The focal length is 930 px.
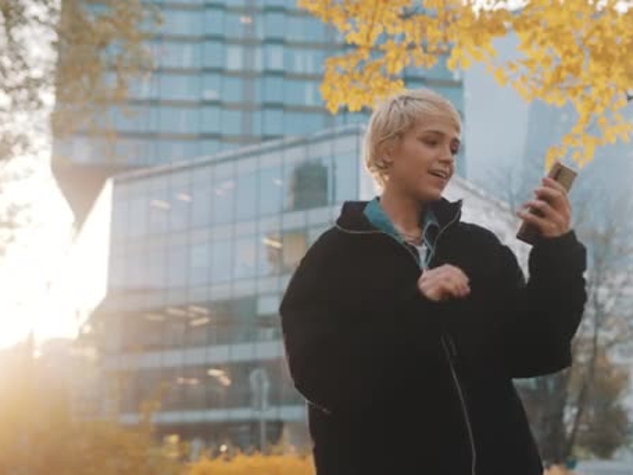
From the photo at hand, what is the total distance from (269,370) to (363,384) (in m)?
41.5

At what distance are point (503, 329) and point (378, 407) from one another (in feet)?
1.12

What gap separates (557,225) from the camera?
2087mm

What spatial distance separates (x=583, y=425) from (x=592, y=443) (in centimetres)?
110

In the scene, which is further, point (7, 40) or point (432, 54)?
point (7, 40)

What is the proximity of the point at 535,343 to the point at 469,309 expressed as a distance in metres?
0.17

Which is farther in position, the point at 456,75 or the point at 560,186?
the point at 456,75

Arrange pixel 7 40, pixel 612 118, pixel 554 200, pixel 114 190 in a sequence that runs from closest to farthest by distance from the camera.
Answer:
pixel 554 200, pixel 612 118, pixel 7 40, pixel 114 190

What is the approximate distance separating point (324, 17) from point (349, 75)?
0.55m

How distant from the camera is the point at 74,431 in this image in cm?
549

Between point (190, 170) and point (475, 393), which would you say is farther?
point (190, 170)

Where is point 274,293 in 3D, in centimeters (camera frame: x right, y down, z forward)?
(-199, 264, 4359)

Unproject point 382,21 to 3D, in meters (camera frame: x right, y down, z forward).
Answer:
(0.58, -1.90, 8.17)

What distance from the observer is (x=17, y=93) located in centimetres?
1474

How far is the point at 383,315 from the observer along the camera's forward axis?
217 centimetres

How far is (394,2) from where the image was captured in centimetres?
805

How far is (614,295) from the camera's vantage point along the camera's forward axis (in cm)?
3200

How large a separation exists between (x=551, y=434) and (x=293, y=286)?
30.9 metres

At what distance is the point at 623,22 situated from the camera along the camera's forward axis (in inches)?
288

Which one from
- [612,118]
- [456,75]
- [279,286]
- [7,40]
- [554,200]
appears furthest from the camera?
[456,75]

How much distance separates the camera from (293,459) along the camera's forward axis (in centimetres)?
861

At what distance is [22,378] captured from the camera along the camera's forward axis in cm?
540

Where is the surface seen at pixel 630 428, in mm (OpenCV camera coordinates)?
(16623, 10091, 48772)
